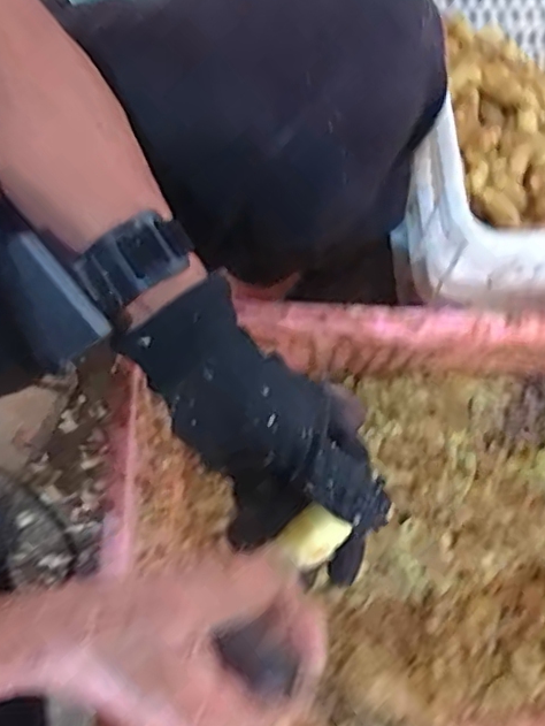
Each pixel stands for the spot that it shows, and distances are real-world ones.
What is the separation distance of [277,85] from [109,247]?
12.4 centimetres

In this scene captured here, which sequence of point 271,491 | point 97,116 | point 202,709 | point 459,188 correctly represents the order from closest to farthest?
1. point 202,709
2. point 97,116
3. point 271,491
4. point 459,188

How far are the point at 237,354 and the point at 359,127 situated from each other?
14.4 cm

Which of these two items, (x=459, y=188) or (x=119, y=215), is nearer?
(x=119, y=215)

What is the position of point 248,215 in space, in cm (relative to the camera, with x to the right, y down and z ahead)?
(-1.4, -9.2, 42.5)

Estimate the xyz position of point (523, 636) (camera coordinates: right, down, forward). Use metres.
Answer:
(0.245, 0.262, 0.680)

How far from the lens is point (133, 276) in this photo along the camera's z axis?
35.1 centimetres

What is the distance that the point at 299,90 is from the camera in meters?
0.362

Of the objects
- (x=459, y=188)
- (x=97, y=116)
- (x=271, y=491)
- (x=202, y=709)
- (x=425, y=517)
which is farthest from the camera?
(x=425, y=517)

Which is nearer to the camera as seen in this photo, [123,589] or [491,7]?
[123,589]

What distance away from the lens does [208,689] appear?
30.9cm

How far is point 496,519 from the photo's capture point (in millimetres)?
694

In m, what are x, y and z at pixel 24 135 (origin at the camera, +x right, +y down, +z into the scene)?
(-0.122, -0.114, 0.345)

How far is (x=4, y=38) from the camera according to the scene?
32.8 cm

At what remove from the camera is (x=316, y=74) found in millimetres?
358

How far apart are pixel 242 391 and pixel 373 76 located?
0.183 metres

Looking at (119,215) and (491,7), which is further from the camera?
(491,7)

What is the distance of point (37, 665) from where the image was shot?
0.315 metres

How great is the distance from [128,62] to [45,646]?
289mm

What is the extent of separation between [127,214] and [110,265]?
0.090 feet

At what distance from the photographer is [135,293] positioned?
355 mm

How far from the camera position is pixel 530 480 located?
2.409ft
